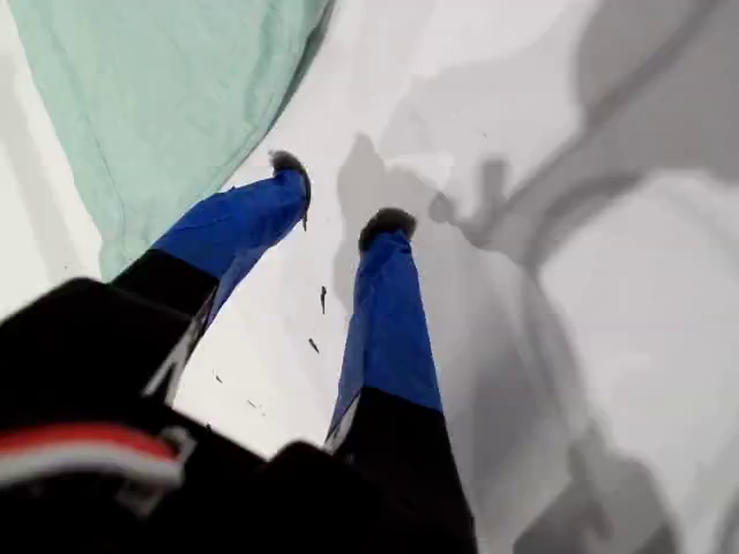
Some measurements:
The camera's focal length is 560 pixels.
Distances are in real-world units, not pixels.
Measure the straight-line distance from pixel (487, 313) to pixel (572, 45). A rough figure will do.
3 inches
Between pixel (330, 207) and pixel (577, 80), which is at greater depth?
pixel (330, 207)
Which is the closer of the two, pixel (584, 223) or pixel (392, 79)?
pixel (584, 223)
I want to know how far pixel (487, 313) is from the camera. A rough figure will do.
7 inches
